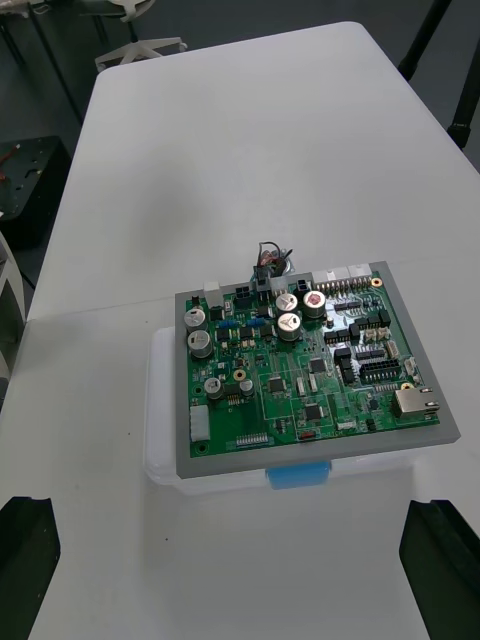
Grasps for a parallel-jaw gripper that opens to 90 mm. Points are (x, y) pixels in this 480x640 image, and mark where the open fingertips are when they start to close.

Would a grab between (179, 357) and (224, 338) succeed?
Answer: Yes

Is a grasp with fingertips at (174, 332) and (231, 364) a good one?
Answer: No

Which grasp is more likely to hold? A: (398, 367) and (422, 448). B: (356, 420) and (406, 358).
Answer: A

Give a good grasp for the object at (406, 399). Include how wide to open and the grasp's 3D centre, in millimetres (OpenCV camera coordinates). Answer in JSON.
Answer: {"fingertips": [[404, 379], [421, 433]], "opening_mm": 39, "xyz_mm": [123, 58, 269]}

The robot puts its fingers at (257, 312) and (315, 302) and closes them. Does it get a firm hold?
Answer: No

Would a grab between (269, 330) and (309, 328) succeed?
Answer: Yes

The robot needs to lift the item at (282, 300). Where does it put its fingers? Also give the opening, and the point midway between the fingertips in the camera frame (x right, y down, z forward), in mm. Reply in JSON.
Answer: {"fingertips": [[273, 295], [301, 351]], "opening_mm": 59, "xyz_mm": [43, 0, 320]}

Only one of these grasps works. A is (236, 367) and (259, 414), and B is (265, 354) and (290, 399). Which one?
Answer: A

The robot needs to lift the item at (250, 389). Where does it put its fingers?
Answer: [[234, 359], [258, 424]]

